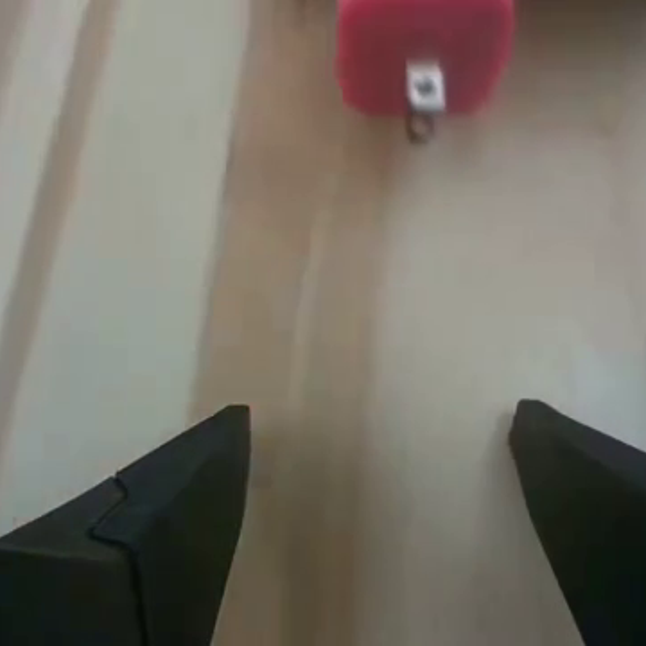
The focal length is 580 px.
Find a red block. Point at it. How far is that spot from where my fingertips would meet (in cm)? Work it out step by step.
Where the fingertips would meet: at (386, 426), depth: about 10.9 cm
Red block: at (393, 33), depth: about 9.8 cm
Forward = object depth - fingertip depth = 9.8 - 10.9 = -1.1 cm
Right of the fingertips: about 0.0 cm
Down from the fingertips: about -6.8 cm
Straight-line distance = sqrt(forward^2 + right^2 + down^2) = sqrt((-1.1)^2 + 0.0^2 + (-6.8)^2) = 6.9 cm
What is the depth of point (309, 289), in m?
0.112
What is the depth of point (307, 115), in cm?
12.1
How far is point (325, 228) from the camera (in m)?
0.115
